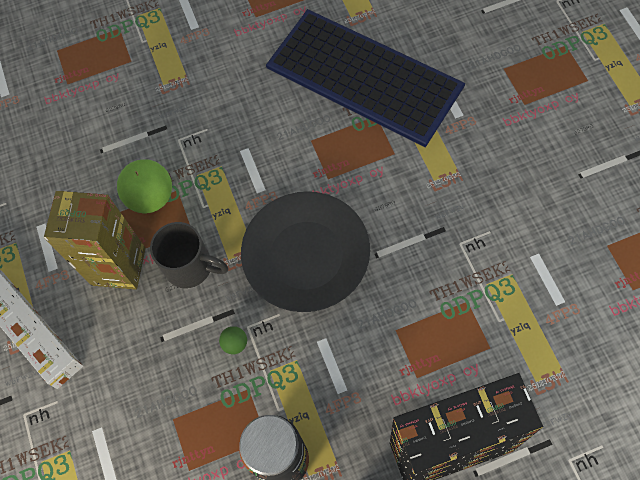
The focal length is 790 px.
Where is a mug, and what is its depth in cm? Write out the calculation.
Pixel: (180, 251)
Edges: (159, 229), (203, 279)
Span in pixels = sqrt((203 - 159)^2 + (279 - 229)^2) = 67 px
Actual span ≈ 9.8 cm
Distance = focal length * actual span / span in pixels = 790 * 9.8 / 67 = 115.6 cm
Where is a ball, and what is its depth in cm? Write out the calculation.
Pixel: (233, 340)
Edges: (219, 340), (246, 340)
Span in pixels = 246 - 219 = 27 px
Actual span ≈ 3.8 cm
Distance = focal length * actual span / span in pixels = 790 * 3.8 / 27 = 111.2 cm
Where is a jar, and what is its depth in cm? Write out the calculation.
Pixel: (273, 449)
Edges: (239, 447), (306, 447)
Span in pixels = 306 - 239 = 67 px
Actual span ≈ 8.5 cm
Distance = focal length * actual span / span in pixels = 790 * 8.5 / 67 = 100.2 cm
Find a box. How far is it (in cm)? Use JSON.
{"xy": [464, 430], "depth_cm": 88.1}
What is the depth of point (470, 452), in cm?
87.2
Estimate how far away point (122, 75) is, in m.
1.337
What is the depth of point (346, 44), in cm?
131.4
